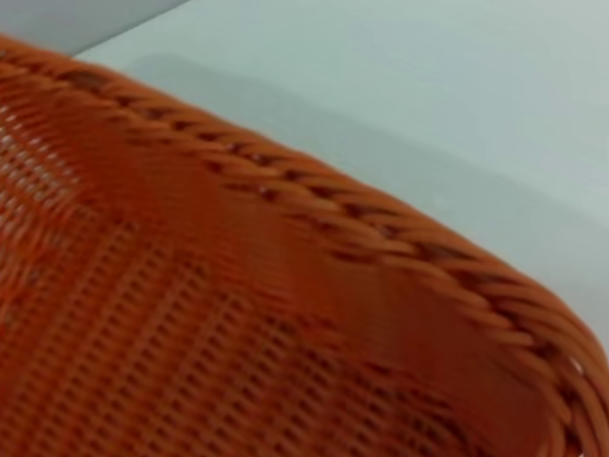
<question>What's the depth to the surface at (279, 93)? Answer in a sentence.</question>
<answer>The surface at (279, 93) appears at a camera distance of 44.1 centimeters.</answer>
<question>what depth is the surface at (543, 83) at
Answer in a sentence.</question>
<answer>The estimated depth of the surface at (543, 83) from the camera is 39.8 centimeters.</answer>
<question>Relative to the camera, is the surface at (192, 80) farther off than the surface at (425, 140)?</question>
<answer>yep</answer>
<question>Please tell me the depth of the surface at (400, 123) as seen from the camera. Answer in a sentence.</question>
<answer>From the viewpoint of this photo, the surface at (400, 123) is 41.0 centimeters away.</answer>
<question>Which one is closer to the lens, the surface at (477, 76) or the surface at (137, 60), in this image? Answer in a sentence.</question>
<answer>Between the surface at (477, 76) and the surface at (137, 60), the one that comes first in depth is the surface at (477, 76).</answer>
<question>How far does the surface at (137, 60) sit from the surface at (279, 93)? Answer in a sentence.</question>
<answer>The direct distance between the surface at (279, 93) and the surface at (137, 60) works out to 9.9 centimeters.</answer>
